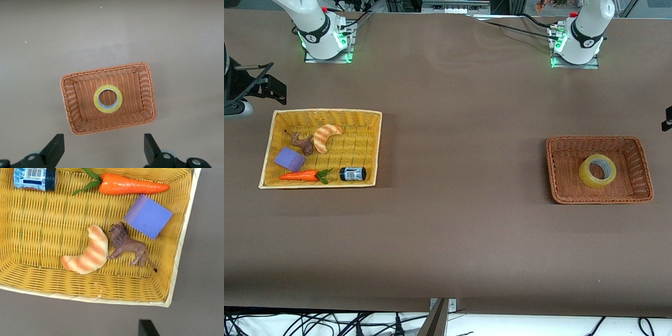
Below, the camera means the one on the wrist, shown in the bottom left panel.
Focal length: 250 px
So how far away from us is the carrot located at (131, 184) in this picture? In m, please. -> Approx. 0.489 m.
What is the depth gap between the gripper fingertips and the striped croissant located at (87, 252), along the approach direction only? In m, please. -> Approx. 0.365 m.
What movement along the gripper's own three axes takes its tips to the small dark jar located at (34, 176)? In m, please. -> 0.078 m to the left, 0.129 m up and 0.322 m forward.
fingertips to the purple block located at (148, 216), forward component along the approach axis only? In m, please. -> Approx. 0.315 m.
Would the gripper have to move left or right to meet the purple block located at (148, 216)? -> Right.
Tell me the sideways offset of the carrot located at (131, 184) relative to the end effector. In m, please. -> 0.106 m to the right.
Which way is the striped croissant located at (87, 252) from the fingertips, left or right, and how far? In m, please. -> 0.022 m to the right.
